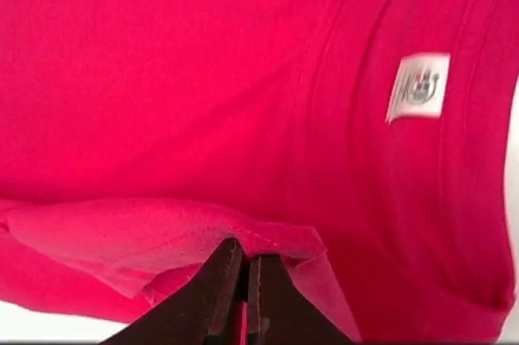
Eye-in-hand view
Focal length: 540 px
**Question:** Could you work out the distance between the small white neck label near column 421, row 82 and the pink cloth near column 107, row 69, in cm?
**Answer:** approx 15.3 cm

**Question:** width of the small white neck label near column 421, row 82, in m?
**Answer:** Roughly 0.021 m.

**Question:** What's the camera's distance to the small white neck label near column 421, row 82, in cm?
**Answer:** Roughly 23.0 cm.

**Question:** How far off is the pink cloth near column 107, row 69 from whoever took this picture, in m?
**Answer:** 0.269 m from the camera.

